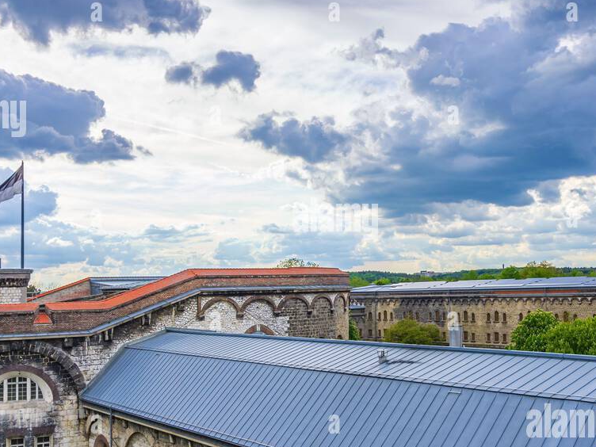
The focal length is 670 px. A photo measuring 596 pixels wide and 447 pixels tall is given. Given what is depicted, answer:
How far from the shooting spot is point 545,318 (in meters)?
50.6

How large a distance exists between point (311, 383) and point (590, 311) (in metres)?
55.9

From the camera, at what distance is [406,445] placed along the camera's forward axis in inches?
565

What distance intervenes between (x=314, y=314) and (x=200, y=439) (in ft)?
57.4

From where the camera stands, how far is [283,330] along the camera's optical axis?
35.2m

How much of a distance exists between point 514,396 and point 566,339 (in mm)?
31185

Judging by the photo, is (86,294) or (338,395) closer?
(338,395)

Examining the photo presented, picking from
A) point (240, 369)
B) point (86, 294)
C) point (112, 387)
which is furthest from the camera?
point (86, 294)

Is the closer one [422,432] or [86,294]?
[422,432]

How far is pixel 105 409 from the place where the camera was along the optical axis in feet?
83.5

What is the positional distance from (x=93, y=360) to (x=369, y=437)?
53.9ft

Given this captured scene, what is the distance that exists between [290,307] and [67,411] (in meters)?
12.4

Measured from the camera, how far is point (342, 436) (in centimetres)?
1580

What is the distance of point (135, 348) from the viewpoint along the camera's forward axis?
92.7 ft

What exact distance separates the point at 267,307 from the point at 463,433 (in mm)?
21392

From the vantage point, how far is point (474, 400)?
47.2 feet

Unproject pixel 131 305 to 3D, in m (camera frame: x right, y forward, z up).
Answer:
(-7.23, 29.60, -3.60)

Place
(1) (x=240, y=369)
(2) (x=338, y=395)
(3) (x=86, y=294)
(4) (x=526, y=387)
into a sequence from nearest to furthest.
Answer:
(4) (x=526, y=387), (2) (x=338, y=395), (1) (x=240, y=369), (3) (x=86, y=294)

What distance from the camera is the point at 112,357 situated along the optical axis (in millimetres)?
28685

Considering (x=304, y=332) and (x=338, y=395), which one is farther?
(x=304, y=332)

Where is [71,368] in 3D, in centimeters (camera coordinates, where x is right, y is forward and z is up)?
(-915, 2761, -589)

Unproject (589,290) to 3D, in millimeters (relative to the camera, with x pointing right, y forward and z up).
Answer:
(29657, 66820, -6826)

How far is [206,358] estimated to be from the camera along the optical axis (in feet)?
76.8
